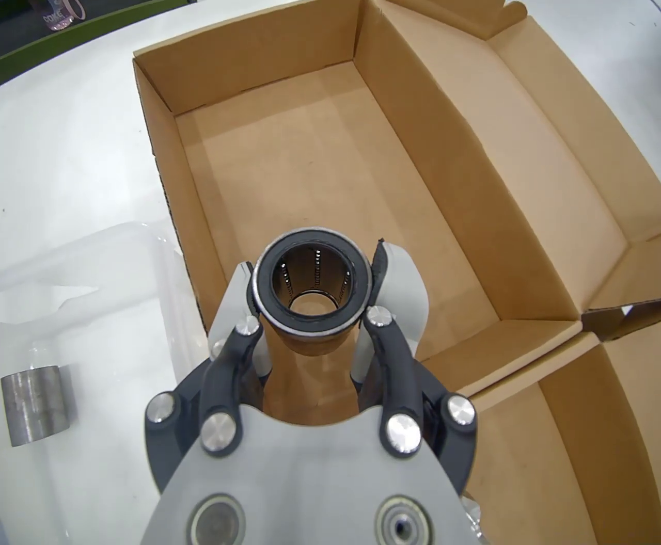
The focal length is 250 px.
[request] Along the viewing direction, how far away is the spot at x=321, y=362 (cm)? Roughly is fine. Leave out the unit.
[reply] 19
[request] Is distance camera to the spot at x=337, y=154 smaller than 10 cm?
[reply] no
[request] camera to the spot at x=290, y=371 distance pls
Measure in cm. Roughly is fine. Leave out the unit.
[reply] 19
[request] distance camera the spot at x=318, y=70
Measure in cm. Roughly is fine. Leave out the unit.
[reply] 26
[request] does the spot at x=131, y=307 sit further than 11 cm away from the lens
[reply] yes
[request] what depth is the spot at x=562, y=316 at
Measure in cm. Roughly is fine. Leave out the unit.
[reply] 15
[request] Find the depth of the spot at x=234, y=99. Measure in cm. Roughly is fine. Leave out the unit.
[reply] 25
